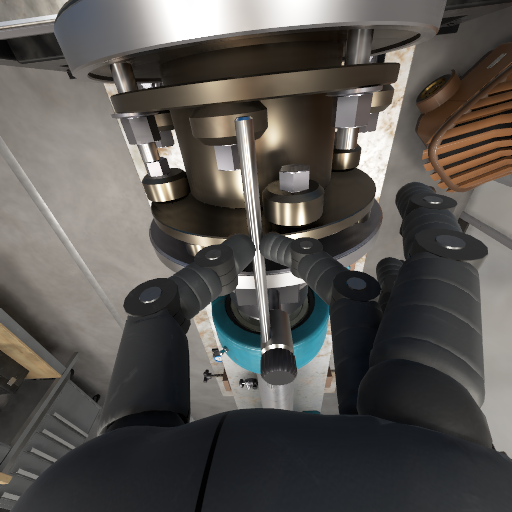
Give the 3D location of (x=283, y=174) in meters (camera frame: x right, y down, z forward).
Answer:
(0.019, -0.055, 0.155)

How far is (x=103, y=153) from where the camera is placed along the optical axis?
1159 mm

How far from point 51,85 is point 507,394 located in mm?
2600

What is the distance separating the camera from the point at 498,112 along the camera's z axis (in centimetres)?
74.4

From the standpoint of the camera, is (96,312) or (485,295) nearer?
(485,295)

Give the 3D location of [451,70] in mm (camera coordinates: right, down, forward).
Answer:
(766, -727, 896)

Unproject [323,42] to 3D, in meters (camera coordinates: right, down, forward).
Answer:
(0.045, -0.141, 0.151)

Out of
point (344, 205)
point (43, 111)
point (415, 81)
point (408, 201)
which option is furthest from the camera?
point (43, 111)

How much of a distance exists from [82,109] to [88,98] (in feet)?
0.20

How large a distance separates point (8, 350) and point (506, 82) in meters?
3.18

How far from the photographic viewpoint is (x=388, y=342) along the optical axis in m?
0.05

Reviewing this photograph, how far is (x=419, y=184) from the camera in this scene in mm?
108

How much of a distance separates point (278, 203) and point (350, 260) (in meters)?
0.08

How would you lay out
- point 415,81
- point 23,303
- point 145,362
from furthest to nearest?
point 23,303 > point 415,81 > point 145,362

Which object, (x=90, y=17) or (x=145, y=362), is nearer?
(x=145, y=362)

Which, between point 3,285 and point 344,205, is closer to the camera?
point 344,205

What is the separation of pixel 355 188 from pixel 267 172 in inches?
3.88

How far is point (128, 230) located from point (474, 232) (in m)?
2.01

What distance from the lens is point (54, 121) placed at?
107.8 centimetres

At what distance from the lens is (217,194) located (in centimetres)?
20.2

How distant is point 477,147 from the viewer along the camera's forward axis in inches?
32.03

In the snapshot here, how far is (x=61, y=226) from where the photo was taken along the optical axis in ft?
4.61

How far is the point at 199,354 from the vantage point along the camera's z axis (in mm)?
2215
